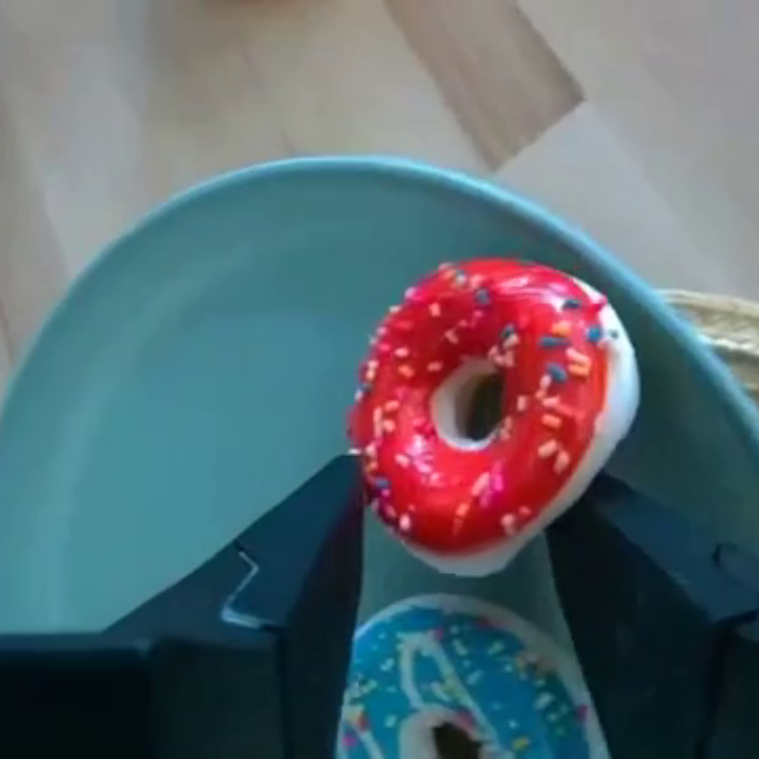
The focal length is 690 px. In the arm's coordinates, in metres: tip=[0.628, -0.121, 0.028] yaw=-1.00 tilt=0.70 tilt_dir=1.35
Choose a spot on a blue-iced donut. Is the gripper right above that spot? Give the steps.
Blue-iced donut: pixel (437, 686)
Spot straight below the gripper: (466, 493)
Gap right in the picture ≈ -0.003 m
Gap up in the picture ≈ -0.029 m
Picture right, in the arm's axes = (cos(yaw), sin(yaw)) = (cos(-1.00), sin(-1.00)) = (0.540, -0.841)
Picture up, in the arm's axes = (-sin(yaw), cos(yaw)) = (0.841, 0.540)
Move = gap right · picture right + gap up · picture up = -0.003 · (0.540, -0.841) + (-0.029) · (0.841, 0.540) = (-0.026, -0.013) m
New position = tip + move = (0.628, -0.121) + (-0.026, -0.013) = (0.602, -0.134) m
Distance to move = √((-0.026)² + (-0.013)²) = 0.029 m
Lined up (within 0.02 m)? 0.029 ≥ 0.02, so no
